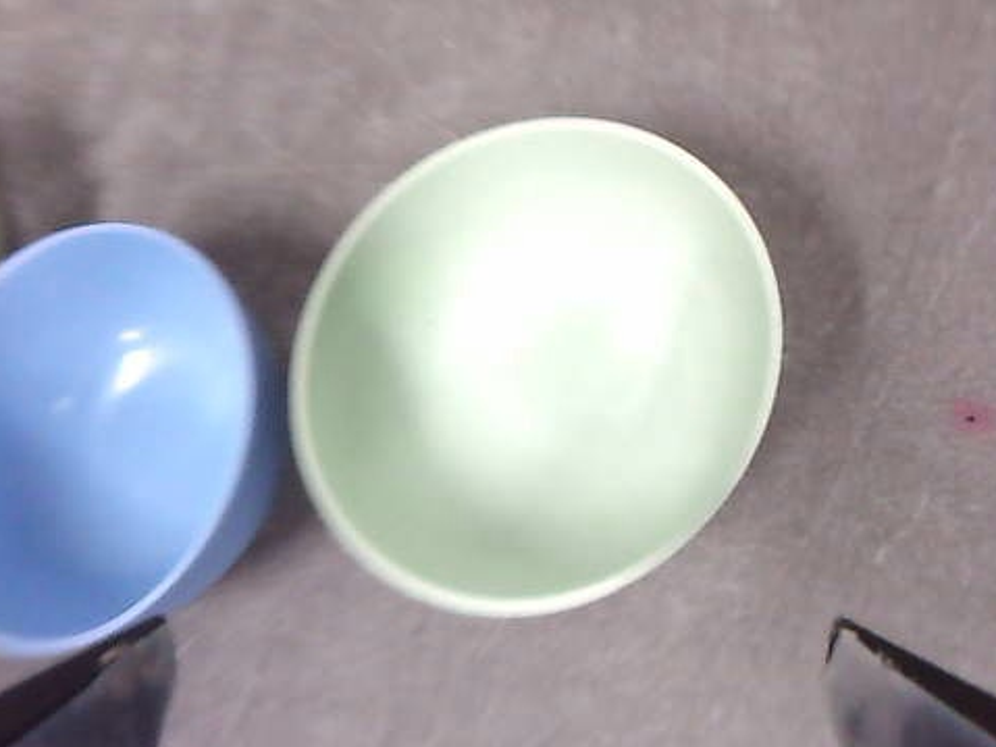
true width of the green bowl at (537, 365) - 13.9 cm
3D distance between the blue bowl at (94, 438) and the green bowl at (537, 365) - 17.2 cm
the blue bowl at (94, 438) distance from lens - 35.2 cm
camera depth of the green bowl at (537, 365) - 30.6 cm
